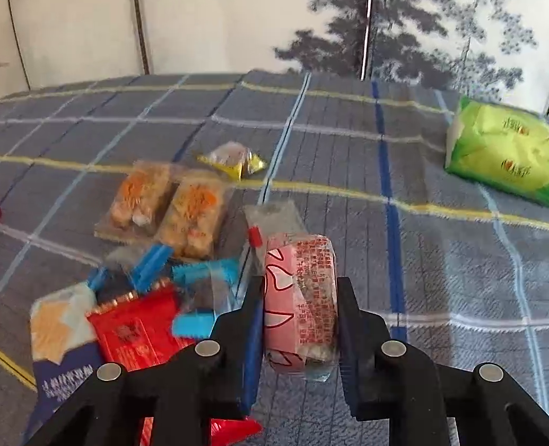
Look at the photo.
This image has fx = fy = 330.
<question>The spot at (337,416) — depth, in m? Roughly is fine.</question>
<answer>0.15 metres</answer>
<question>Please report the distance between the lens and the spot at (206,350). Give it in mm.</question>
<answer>78 millimetres</answer>
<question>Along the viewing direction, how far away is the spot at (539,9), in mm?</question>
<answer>394 millimetres</answer>
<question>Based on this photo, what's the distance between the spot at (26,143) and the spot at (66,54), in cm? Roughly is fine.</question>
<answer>48 centimetres</answer>
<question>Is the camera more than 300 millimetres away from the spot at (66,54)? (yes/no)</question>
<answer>Yes</answer>
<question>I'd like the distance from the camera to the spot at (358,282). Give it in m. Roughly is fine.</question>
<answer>0.21 metres</answer>
